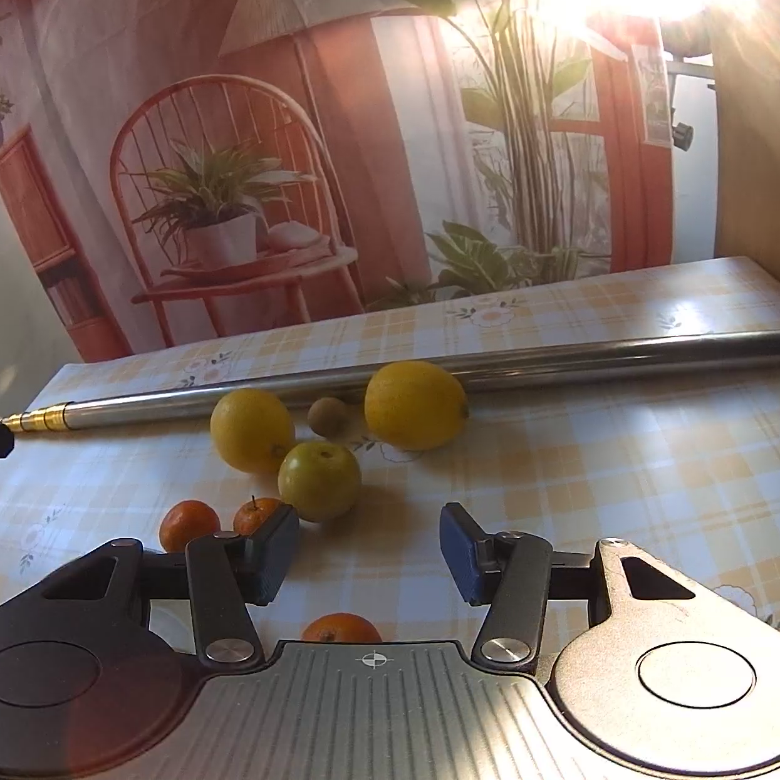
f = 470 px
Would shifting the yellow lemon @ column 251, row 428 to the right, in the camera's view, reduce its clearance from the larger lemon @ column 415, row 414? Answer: yes
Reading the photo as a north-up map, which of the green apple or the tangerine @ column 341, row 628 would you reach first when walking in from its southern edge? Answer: the tangerine
